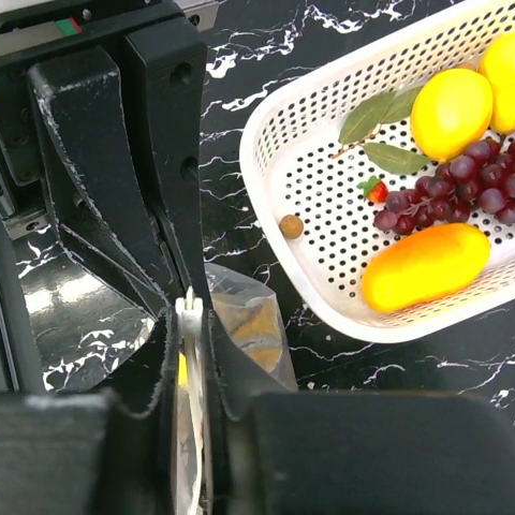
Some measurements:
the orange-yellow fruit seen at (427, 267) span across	0.060 metres.
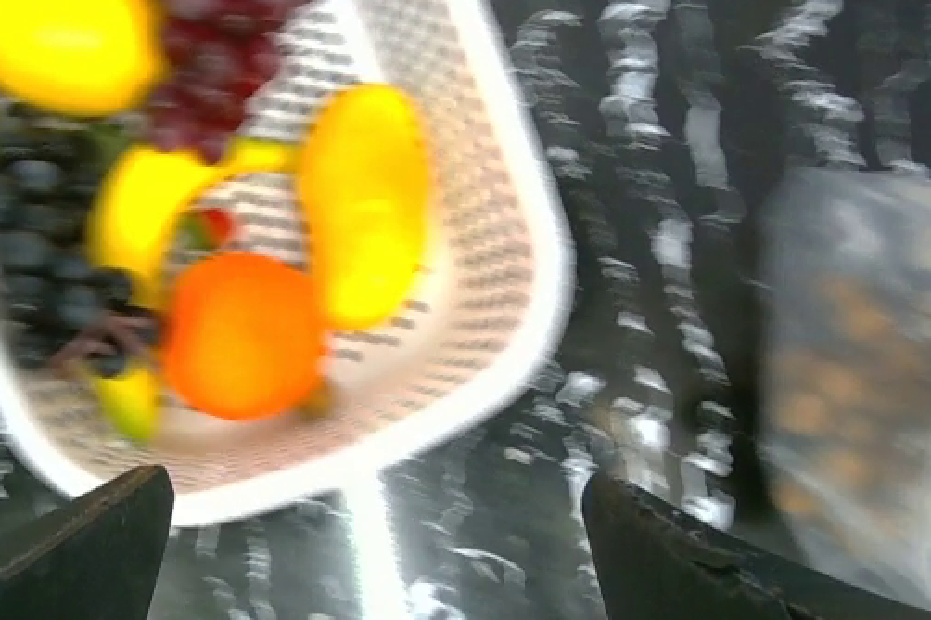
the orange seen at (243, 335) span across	0.069 metres.
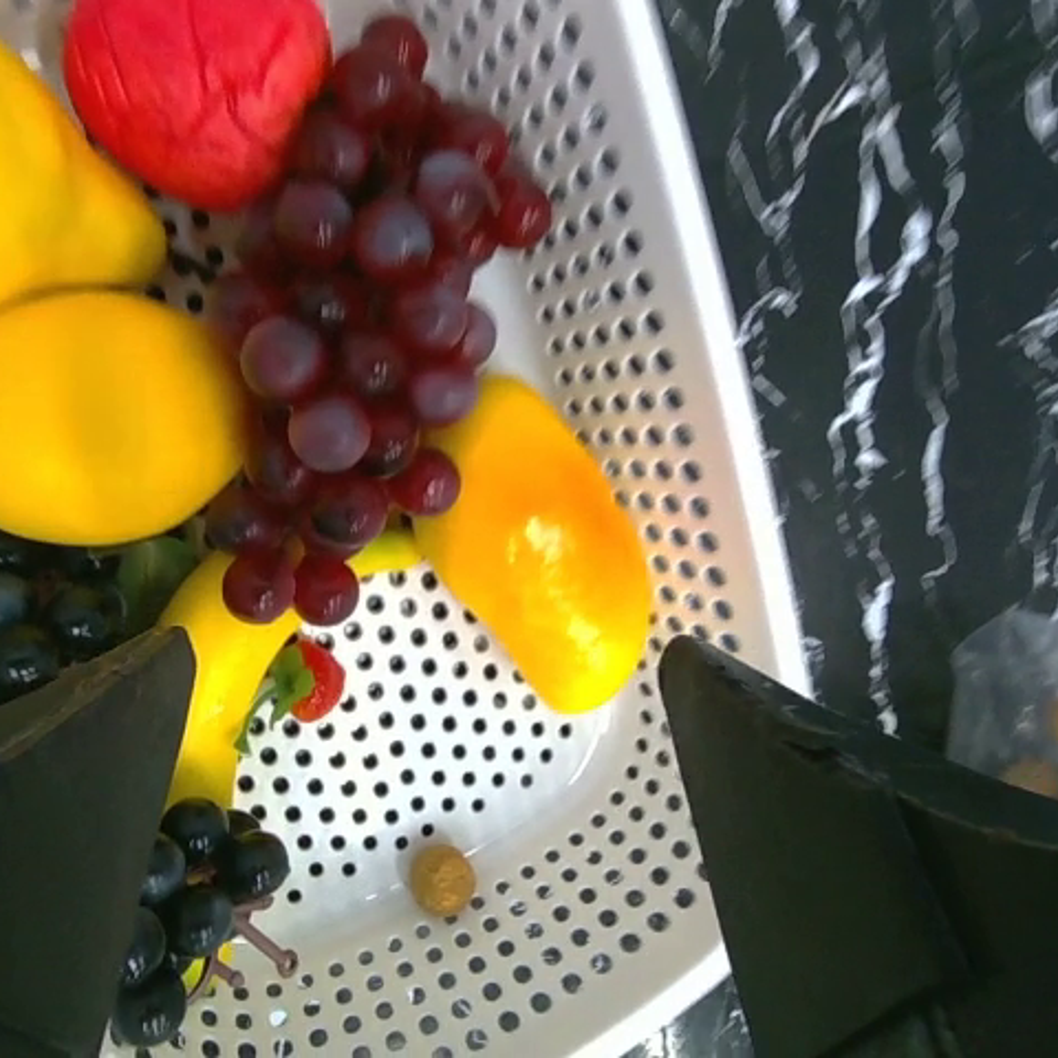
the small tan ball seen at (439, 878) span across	0.023 metres.
